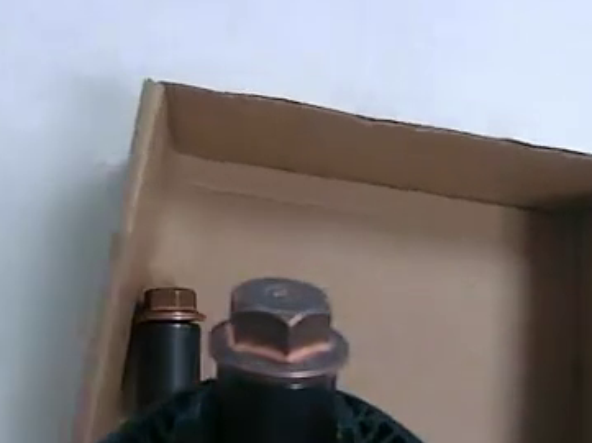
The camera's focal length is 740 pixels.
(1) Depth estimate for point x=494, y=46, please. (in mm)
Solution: Point x=494, y=46 sits about 272 millimeters away.
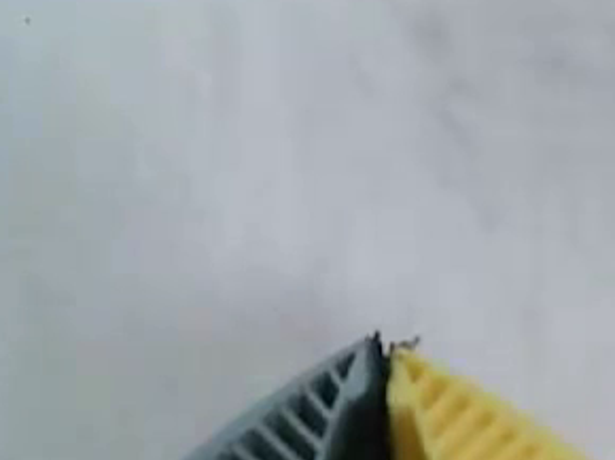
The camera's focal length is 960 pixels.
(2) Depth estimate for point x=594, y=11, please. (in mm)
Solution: Point x=594, y=11 sits about 177 millimeters away.
